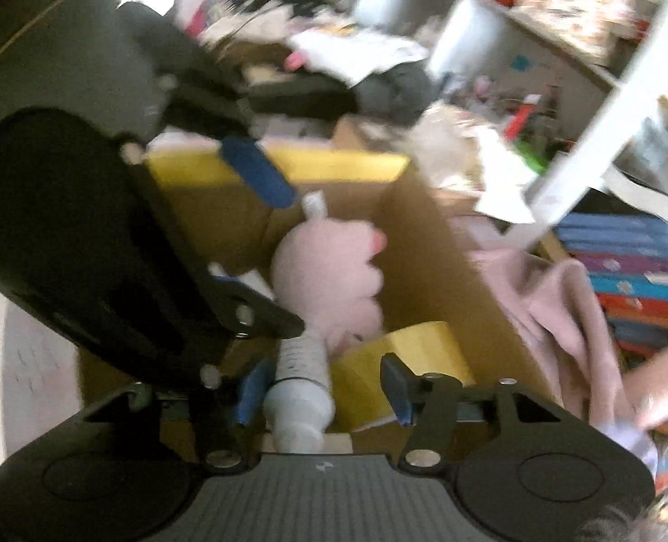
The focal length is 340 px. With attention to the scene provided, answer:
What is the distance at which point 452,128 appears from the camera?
319 millimetres

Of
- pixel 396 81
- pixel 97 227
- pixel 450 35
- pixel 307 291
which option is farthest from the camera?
pixel 450 35

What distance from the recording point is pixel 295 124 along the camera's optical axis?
1.736 ft

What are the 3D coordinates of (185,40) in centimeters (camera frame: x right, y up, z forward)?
(-5.9, 9.5, 10.5)

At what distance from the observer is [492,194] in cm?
28.4

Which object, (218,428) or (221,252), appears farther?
(221,252)

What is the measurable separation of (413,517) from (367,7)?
1.099 metres

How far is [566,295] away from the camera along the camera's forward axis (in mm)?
323

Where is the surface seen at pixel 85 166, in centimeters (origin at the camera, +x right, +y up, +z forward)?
(-5.5, 2.4, 5.8)

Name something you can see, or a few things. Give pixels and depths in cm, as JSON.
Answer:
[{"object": "white bottle", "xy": [299, 372], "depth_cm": 11.7}]

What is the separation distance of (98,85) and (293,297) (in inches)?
6.58

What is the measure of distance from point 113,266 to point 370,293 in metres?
0.177

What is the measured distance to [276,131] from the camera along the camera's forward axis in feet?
1.739

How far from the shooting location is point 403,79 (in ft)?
1.643

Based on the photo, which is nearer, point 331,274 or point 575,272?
point 331,274

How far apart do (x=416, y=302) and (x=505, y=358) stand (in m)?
0.075

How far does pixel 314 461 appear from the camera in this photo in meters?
0.054

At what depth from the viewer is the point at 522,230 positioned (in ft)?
1.401
